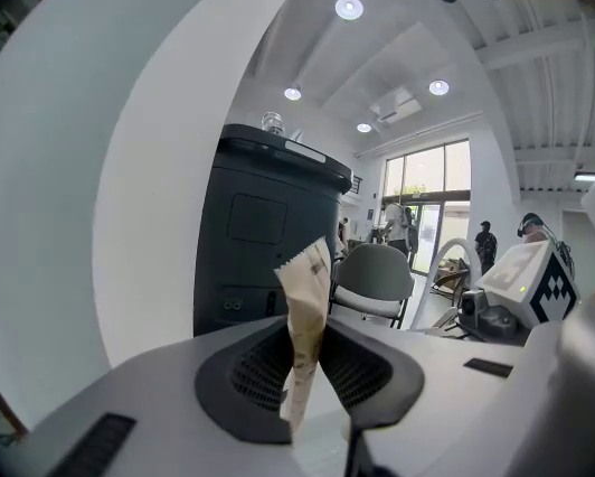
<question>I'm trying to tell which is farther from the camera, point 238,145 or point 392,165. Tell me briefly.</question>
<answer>Out of point 238,145 and point 392,165, the one further from the camera is point 392,165.</answer>
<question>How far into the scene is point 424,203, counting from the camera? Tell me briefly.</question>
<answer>In camera coordinates, point 424,203 has a depth of 14.9 ft.</answer>
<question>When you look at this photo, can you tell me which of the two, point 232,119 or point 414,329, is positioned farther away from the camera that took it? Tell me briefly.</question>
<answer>Of point 232,119 and point 414,329, the one with the larger depth is point 232,119.</answer>
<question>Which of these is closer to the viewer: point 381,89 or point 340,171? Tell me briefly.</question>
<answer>Comparing point 381,89 and point 340,171, the smaller distance from the camera belongs to point 340,171.</answer>
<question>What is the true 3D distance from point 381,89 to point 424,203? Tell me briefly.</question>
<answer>As the crow flies, point 381,89 to point 424,203 is 12.4 ft.</answer>
